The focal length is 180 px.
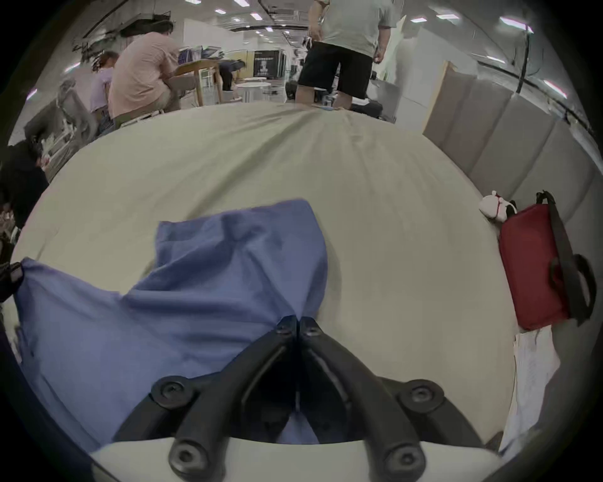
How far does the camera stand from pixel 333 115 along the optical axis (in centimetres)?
44.7

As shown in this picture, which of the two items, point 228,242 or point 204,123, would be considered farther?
point 204,123

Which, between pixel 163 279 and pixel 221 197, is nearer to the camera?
pixel 163 279

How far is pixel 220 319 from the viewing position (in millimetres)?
110

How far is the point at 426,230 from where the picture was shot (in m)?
0.197

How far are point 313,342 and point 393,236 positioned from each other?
0.153 meters

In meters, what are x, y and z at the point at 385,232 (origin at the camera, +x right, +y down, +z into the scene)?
(0.093, -0.010, 0.185)

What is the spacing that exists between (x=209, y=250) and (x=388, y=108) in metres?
3.174

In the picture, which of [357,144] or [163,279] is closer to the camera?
[163,279]

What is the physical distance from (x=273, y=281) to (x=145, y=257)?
0.133 meters

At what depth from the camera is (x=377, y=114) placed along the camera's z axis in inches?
74.36

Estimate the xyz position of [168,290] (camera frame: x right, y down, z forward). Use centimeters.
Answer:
(-10.6, 3.9, 11.3)

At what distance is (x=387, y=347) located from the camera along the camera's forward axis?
0.379ft

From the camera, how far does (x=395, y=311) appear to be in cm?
13.4

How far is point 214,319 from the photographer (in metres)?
0.109

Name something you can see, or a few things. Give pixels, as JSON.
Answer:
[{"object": "red bag", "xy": [535, 267]}]

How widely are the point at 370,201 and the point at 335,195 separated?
0.046 m

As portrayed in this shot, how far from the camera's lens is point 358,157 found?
283mm
